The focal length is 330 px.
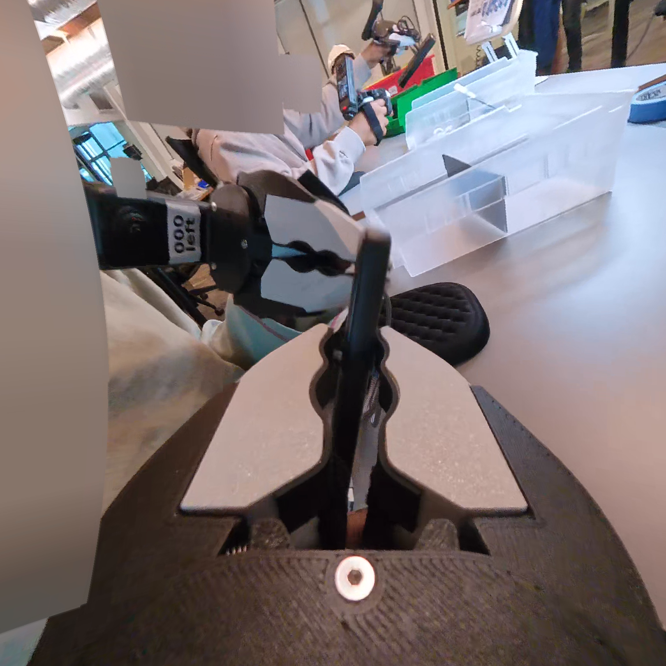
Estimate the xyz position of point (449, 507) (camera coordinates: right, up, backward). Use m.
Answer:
(0.023, -0.034, -0.061)

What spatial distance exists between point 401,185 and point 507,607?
618 millimetres

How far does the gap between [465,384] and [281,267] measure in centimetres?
14.9

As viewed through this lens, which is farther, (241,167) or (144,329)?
(241,167)

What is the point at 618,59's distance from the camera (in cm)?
235.7

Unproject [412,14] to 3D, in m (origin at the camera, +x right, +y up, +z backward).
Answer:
(1.188, 4.633, -5.034)

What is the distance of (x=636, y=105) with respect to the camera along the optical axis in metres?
0.497

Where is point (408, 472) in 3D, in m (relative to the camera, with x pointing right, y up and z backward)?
(0.016, -0.030, -0.068)

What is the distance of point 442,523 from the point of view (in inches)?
2.26

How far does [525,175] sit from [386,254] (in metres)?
0.365

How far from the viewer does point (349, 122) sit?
0.996 meters

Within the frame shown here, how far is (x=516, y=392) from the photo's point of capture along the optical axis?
245mm

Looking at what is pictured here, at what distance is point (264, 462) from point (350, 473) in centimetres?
6.1

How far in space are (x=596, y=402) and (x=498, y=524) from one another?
0.215m

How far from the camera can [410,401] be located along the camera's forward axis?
3.41 inches

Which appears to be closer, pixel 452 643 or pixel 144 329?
pixel 452 643

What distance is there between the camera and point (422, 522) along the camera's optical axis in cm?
6.6

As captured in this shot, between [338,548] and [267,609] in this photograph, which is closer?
[267,609]

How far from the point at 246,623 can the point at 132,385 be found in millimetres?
239

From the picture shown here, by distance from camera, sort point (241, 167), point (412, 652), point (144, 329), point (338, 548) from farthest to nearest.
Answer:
point (241, 167)
point (144, 329)
point (338, 548)
point (412, 652)

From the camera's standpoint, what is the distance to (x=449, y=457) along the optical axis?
0.233 feet

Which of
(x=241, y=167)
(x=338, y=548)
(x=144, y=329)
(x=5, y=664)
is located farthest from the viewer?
(x=241, y=167)

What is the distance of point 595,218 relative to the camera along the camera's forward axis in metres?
0.369
